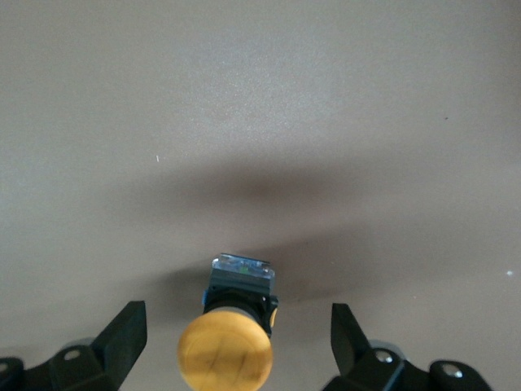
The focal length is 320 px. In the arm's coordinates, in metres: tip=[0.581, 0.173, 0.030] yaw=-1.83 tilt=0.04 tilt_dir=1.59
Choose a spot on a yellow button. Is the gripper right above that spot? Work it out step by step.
Yellow button: at (225, 351)
Spot straight below the gripper: (241, 311)
Gap right in the image ~ -0.002 m
Gap up in the image ~ 0.005 m (measured in the arm's xy plane; from this camera angle, the point appears below the landing spot)
Image right, in the arm's axes = (cos(yaw), sin(yaw)) = (cos(-1.83), sin(-1.83)) = (-0.256, -0.967)
Image up, in the arm's axes = (-sin(yaw), cos(yaw)) = (0.967, -0.256)
Move = gap right * image right + gap up * image up = -0.002 * (-0.256, -0.967) + 0.005 * (0.967, -0.256) = (0.005, 0.001) m
New position = tip + move = (0.581, 0.173) + (0.005, 0.001) = (0.586, 0.174) m
Length of the move = sqrt(0.005**2 + 0.001**2) = 0.005 m
Lined up (within 0.02 m)? 0.005 < 0.02, so yes
